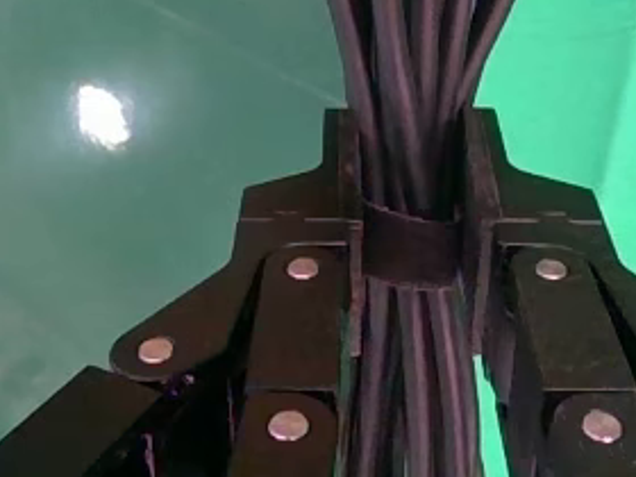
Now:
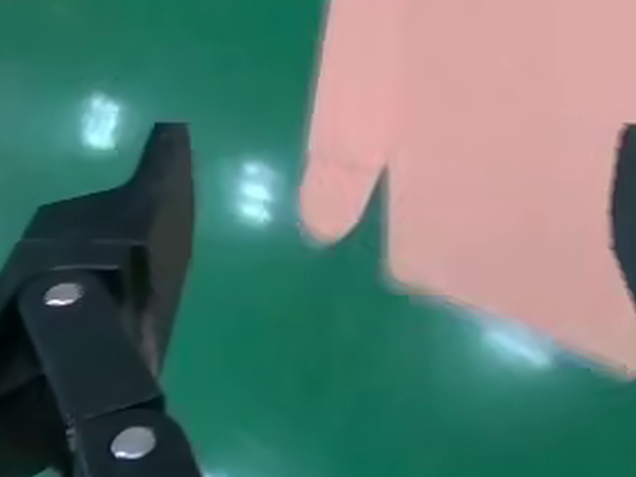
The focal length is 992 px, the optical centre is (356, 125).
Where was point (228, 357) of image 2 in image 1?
out of view
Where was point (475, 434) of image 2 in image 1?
out of view
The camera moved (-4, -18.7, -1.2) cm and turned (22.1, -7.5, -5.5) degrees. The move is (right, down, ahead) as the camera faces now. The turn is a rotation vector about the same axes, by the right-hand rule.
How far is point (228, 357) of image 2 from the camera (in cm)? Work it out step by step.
Same point in image 1: out of view, so can't triangulate
Estimated depth ≈ 62.9 cm
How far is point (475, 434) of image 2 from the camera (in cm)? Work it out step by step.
Same point in image 1: out of view, so can't triangulate
Estimated depth ≈ 47.4 cm
